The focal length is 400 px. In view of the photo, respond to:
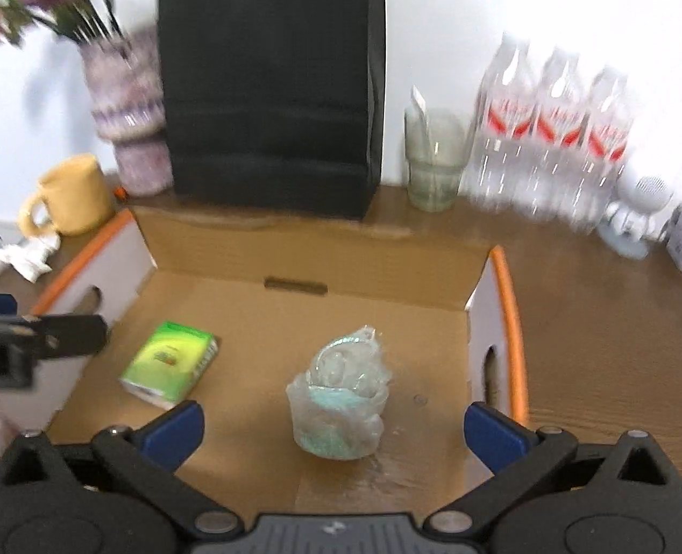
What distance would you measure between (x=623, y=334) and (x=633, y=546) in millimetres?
368

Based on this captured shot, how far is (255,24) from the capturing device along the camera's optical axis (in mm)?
351

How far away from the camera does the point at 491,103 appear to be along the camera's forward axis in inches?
15.69

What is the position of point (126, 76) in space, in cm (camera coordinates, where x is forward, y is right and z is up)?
(40.6, -26.6, 25.8)

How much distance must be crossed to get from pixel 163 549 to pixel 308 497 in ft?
0.654

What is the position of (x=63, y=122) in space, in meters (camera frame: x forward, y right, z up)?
(0.602, -0.537, 0.314)

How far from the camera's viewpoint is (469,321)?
327 mm

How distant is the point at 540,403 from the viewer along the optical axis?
267 mm

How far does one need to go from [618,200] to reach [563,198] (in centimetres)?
8.2

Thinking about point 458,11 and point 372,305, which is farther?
point 458,11

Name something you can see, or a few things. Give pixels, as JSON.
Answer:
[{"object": "crumpled clear plastic bag", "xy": [341, 400]}]

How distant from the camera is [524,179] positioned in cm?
45.5

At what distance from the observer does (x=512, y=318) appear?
23.3 cm

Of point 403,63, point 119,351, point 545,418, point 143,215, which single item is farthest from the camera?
point 403,63

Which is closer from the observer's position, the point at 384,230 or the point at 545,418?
the point at 545,418

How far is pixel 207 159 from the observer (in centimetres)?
46.0

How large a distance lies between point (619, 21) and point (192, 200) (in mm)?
598

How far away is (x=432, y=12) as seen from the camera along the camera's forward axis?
393mm
